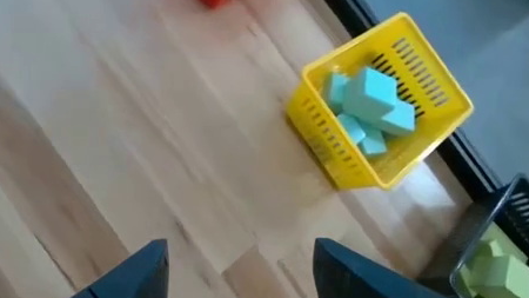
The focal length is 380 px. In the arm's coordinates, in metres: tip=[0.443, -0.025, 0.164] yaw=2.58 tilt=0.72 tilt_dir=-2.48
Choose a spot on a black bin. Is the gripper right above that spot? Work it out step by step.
Black bin: at (514, 207)
Where the gripper would land: (153, 289)
Offset right in the image ≈ 0.345 m
Offset up in the image ≈ 0.084 m
Image right, in the arm's axes = (cos(yaw), sin(yaw)) = (cos(2.58), sin(2.58)) = (-0.846, 0.533)
Image up, in the arm's axes = (-sin(yaw), cos(yaw)) = (-0.533, -0.846)
Move = offset right · image right + offset up · image up = 0.345 · (-0.846, 0.533) + 0.084 · (-0.533, -0.846) = (-0.337, 0.113) m
Goal = tip + move = (0.443, -0.025) + (-0.337, 0.113) = (0.106, 0.088) m
Distance to move = √((-0.337)² + 0.113²) = 0.355 m
Lined up (within 0.02 m)? 0.355 ≥ 0.02, so no
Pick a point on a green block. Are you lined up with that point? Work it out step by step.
Green block: at (503, 282)
Where the gripper would land: (153, 289)
Offset right in the image ≈ 0.269 m
Offset up in the image ≈ 0.008 m
Image right, in the arm's axes = (cos(yaw), sin(yaw)) = (cos(2.58), sin(2.58)) = (-0.846, 0.533)
Image up, in the arm's axes = (-sin(yaw), cos(yaw)) = (-0.533, -0.846)
Move = offset right · image right + offset up · image up = 0.269 · (-0.846, 0.533) + 0.008 · (-0.533, -0.846) = (-0.232, 0.137) m
Goal = tip + move = (0.443, -0.025) + (-0.232, 0.137) = (0.211, 0.112) m
Distance to move = √((-0.232)² + 0.137²) = 0.269 m
Lined up (within 0.02 m)? 0.269 ≥ 0.02, so no
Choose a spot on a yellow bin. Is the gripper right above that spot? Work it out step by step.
Yellow bin: at (392, 48)
Where the gripper would land: (153, 289)
Offset right in the image ≈ 0.218 m
Offset up in the image ≈ 0.232 m
Image right, in the arm's axes = (cos(yaw), sin(yaw)) = (cos(2.58), sin(2.58)) = (-0.846, 0.533)
Image up, in the arm's axes = (-sin(yaw), cos(yaw)) = (-0.533, -0.846)
Move = offset right · image right + offset up · image up = 0.218 · (-0.846, 0.533) + 0.232 · (-0.533, -0.846) = (-0.308, -0.080) m
Goal = tip + move = (0.443, -0.025) + (-0.308, -0.080) = (0.135, -0.105) m
Distance to move = √((-0.308)² + (-0.080)²) = 0.318 m
Lined up (within 0.02 m)? 0.318 ≥ 0.02, so no
